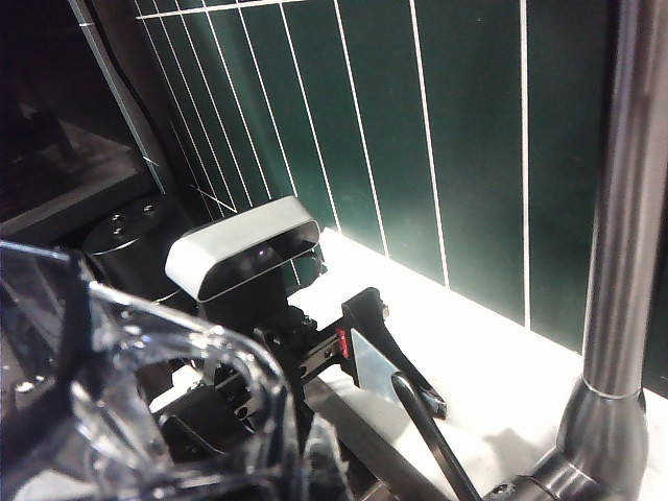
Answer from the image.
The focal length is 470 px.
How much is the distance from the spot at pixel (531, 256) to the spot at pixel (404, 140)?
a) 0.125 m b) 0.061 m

a

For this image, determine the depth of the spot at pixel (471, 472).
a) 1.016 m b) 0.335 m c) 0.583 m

b

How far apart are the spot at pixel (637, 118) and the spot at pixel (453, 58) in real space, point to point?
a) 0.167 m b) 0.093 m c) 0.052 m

a

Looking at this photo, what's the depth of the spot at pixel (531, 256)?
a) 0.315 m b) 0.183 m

a

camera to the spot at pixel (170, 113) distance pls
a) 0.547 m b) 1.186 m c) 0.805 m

c

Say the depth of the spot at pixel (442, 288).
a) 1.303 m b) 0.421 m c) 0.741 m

b

